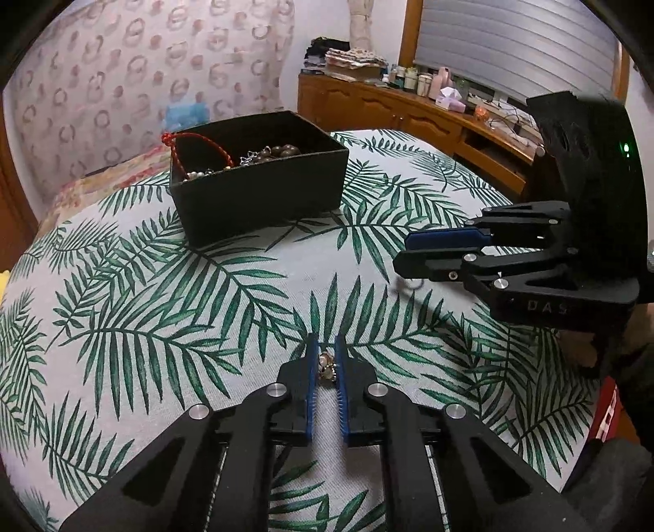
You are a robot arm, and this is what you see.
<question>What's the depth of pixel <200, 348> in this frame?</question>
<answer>12 centimeters</answer>
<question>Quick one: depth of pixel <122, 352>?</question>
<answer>11 centimeters</answer>
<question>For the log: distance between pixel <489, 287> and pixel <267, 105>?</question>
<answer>220 centimeters</answer>
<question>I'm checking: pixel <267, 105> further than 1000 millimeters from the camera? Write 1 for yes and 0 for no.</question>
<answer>1</answer>
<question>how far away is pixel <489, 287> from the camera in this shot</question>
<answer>9 centimeters</answer>
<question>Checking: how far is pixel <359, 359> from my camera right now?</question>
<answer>13 centimeters</answer>
